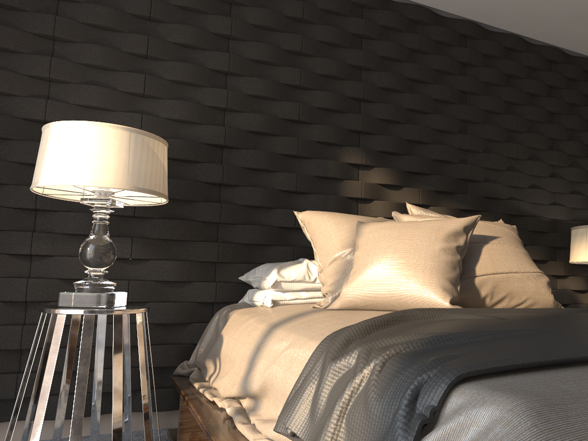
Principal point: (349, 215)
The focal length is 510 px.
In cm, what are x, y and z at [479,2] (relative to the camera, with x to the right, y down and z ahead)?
(82, -136, 321)

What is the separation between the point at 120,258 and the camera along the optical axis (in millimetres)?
2366

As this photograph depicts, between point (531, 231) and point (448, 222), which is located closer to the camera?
point (448, 222)

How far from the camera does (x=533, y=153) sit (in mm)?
3605

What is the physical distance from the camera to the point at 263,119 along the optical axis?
2.70m

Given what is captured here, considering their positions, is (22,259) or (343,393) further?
(22,259)

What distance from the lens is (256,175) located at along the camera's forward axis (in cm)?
269

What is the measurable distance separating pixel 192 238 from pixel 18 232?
2.38ft

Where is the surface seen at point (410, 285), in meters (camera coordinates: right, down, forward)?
(0.21, 0.24, 1.73)

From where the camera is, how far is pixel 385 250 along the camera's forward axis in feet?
6.05

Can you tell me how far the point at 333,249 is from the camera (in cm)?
215

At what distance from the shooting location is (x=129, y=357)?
79.3 inches

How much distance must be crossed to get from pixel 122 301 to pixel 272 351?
27.5 inches

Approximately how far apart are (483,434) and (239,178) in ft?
6.95

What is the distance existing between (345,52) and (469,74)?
0.94 m

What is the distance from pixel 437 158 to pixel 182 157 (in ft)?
5.09

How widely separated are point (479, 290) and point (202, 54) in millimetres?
1825

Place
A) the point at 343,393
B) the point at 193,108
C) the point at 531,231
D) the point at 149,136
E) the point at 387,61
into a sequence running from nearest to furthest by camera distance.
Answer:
the point at 343,393
the point at 149,136
the point at 193,108
the point at 387,61
the point at 531,231

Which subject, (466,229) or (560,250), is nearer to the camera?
(466,229)

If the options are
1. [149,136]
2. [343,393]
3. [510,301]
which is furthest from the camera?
[510,301]

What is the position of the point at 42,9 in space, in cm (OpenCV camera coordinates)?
(-141, -95, 232)

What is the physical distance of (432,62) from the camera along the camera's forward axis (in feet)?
10.7

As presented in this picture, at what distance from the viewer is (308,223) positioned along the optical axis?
230 cm
